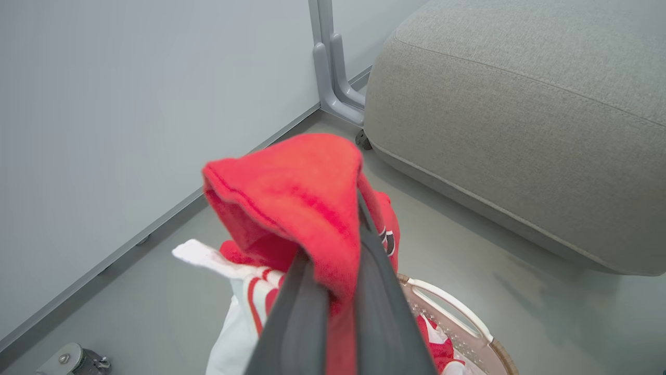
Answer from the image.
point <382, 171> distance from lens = 0.664 m
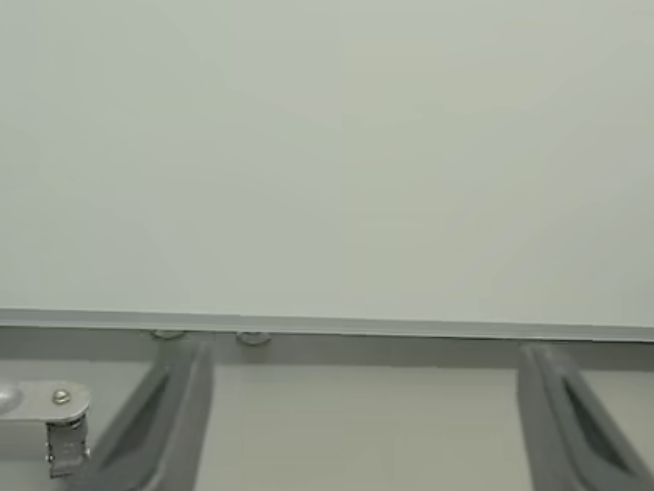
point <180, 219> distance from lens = 0.702 m
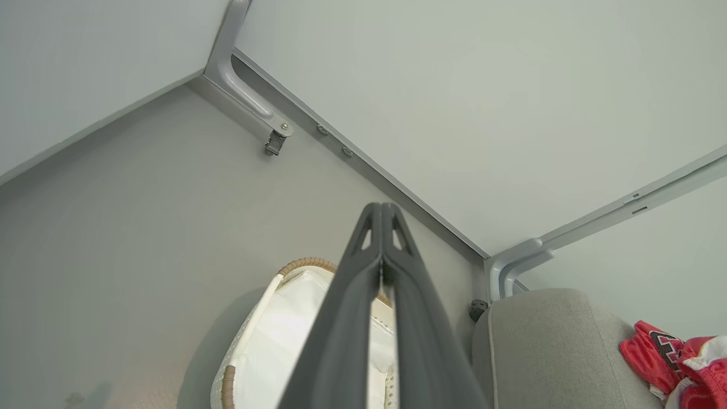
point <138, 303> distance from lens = 0.415 m
